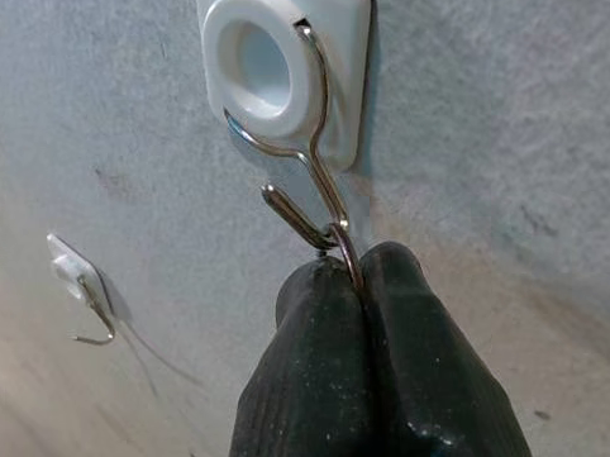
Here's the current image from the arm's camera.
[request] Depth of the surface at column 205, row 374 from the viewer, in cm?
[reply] 24.6
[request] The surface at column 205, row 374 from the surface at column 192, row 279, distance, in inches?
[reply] 2.8
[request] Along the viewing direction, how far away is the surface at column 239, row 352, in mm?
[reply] 206
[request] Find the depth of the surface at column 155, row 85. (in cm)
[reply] 14.5
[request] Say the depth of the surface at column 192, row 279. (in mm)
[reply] 197
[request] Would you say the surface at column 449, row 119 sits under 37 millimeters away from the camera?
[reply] no
